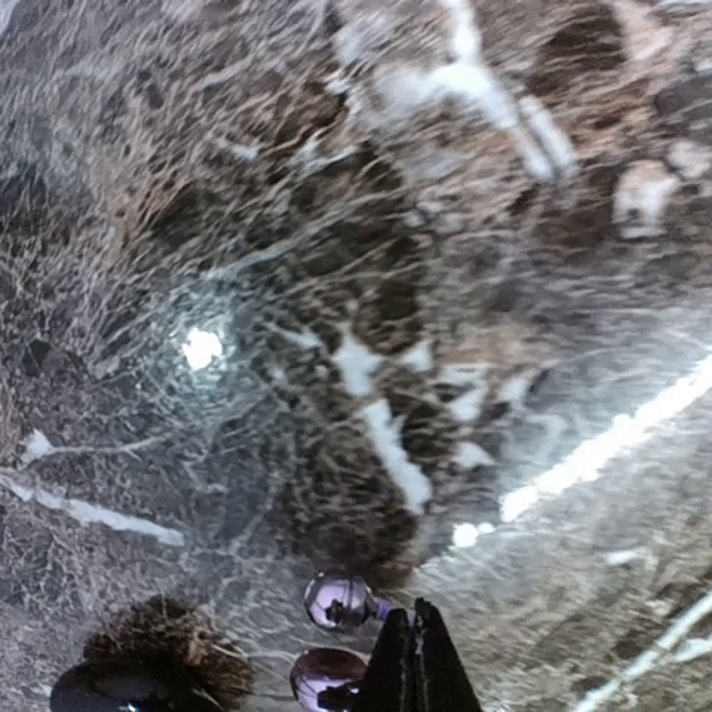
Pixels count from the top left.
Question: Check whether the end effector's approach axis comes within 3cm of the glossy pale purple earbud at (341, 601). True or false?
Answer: true

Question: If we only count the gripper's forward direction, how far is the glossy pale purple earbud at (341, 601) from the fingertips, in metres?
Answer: About 0.009m along the axis.

